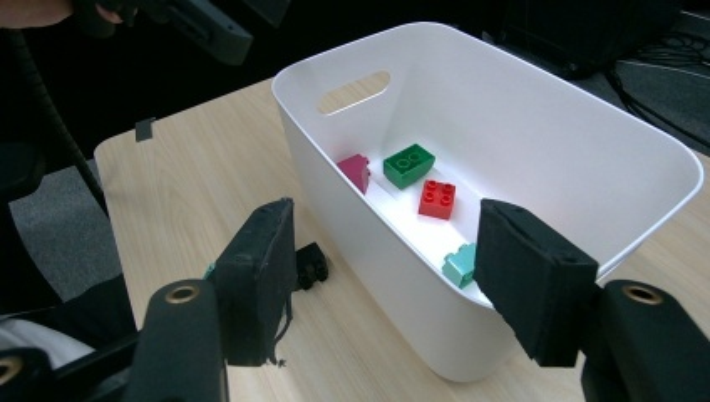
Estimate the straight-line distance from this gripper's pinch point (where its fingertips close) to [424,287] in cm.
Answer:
9.0

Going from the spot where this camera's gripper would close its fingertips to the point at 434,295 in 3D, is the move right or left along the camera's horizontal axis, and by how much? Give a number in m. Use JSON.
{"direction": "right", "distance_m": 0.032}

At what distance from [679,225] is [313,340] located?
1.212 feet

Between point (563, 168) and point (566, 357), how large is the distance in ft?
0.85

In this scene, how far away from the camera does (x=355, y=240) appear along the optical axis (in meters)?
0.26

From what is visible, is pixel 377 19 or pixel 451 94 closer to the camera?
pixel 451 94

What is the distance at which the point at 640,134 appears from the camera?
0.764 feet

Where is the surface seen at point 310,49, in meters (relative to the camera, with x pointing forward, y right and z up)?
(1.091, -0.131, 0.454)

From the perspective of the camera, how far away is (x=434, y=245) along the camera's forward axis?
0.35 metres

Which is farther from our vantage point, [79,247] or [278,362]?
[79,247]

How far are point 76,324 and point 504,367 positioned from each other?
422mm

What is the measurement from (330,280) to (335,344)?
0.06 metres

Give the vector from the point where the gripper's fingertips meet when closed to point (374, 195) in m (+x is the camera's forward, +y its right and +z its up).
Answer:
(0.281, 0.013, 0.012)

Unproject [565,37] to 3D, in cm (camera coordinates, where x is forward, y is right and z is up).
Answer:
(156.0, 91.1, 70.3)

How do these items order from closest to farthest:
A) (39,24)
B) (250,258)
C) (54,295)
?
(250,258) < (39,24) < (54,295)

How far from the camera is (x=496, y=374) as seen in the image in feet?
0.90

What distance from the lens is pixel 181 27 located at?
19.5 cm

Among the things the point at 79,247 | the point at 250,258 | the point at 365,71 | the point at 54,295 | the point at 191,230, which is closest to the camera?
the point at 250,258

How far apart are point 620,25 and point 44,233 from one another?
7.345ft

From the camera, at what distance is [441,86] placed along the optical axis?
1.202 ft

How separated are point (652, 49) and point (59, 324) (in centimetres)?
236.6

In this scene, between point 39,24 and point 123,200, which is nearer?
point 39,24

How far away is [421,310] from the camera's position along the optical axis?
21.2cm

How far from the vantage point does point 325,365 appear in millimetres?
285

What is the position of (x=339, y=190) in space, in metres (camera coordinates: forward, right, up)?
(0.233, -0.010, 0.007)

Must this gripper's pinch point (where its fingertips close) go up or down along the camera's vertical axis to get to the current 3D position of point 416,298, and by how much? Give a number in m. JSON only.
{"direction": "down", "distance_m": 0.050}

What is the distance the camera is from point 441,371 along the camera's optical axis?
25.1 cm
